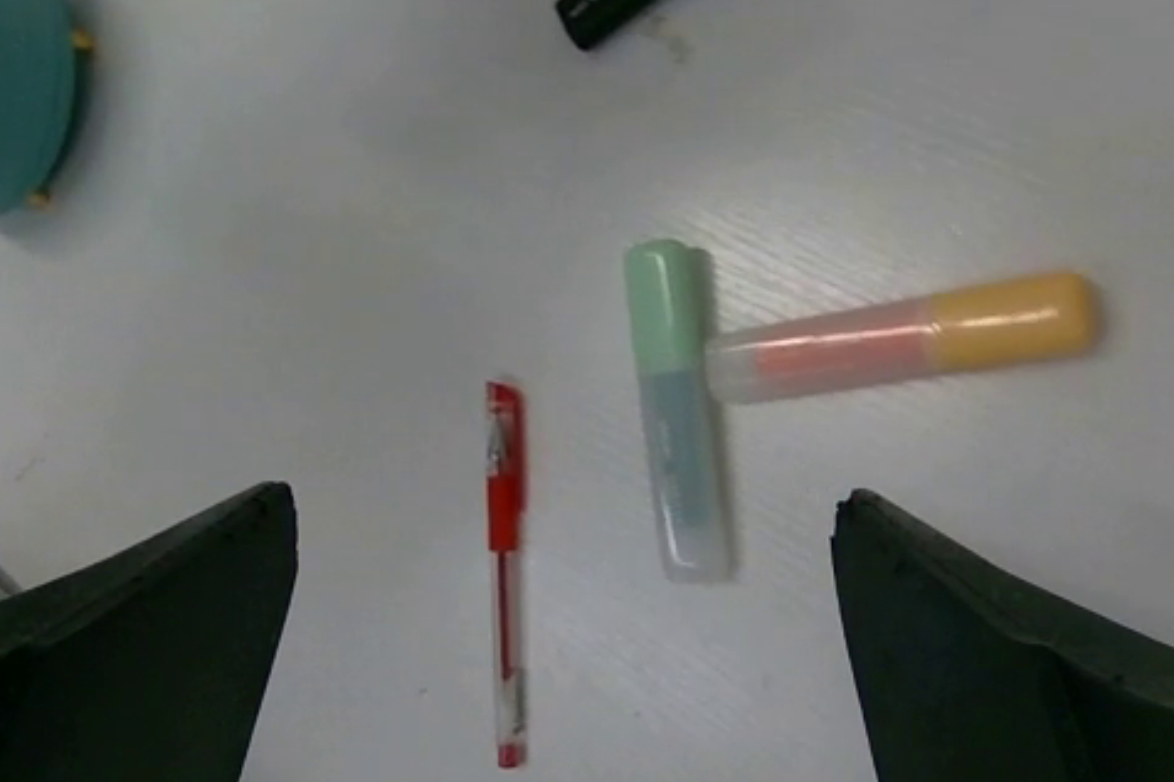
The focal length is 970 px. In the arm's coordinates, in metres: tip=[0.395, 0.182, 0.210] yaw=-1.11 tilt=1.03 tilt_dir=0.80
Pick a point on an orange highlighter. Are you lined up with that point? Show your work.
Orange highlighter: at (1024, 319)
Spot straight below the gripper: (865, 480)
Offset right in the image ~ 0.050 m
Offset up in the image ~ 0.047 m
Image right, in the arm's axes = (cos(yaw), sin(yaw)) = (cos(-1.11), sin(-1.11)) = (0.445, -0.896)
Image up, in the arm's axes = (-sin(yaw), cos(yaw)) = (0.896, 0.445)
Move = offset right * image right + offset up * image up = 0.050 * (0.445, -0.896) + 0.047 * (0.896, 0.445) = (0.064, -0.024) m
Target = tip + move = (0.395, 0.182) + (0.064, -0.024) = (0.459, 0.158) m
Length of the move = sqrt(0.064**2 + (-0.024)**2) = 0.068 m
Lined up (within 0.02 m)? 0.068 >= 0.02, so no
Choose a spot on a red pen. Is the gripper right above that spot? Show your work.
Red pen: at (509, 430)
Spot straight below the gripper: (865, 480)
Offset right in the image ~ -0.136 m
Offset up in the image ~ 0.017 m
Image right, in the arm's axes = (cos(yaw), sin(yaw)) = (cos(-1.11), sin(-1.11)) = (0.445, -0.896)
Image up, in the arm's axes = (-sin(yaw), cos(yaw)) = (0.896, 0.445)
Move = offset right * image right + offset up * image up = -0.136 * (0.445, -0.896) + 0.017 * (0.896, 0.445) = (-0.045, 0.129) m
Target = tip + move = (0.395, 0.182) + (-0.045, 0.129) = (0.350, 0.311) m
Length of the move = sqrt((-0.045)**2 + 0.129**2) = 0.137 m
Lined up (within 0.02 m)? 0.137 >= 0.02, so no
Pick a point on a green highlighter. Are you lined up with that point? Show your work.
Green highlighter: at (667, 299)
Spot straight below the gripper: (865, 480)
Offset right in the image ~ -0.062 m
Offset up in the image ~ 0.061 m
Image right, in the arm's axes = (cos(yaw), sin(yaw)) = (cos(-1.11), sin(-1.11)) = (0.445, -0.896)
Image up, in the arm's axes = (-sin(yaw), cos(yaw)) = (0.896, 0.445)
Move = offset right * image right + offset up * image up = -0.062 * (0.445, -0.896) + 0.061 * (0.896, 0.445) = (0.027, 0.083) m
Target = tip + move = (0.395, 0.182) + (0.027, 0.083) = (0.422, 0.265) m
Length of the move = sqrt(0.027**2 + 0.083**2) = 0.087 m
Lined up (within 0.02 m)? 0.087 >= 0.02, so no
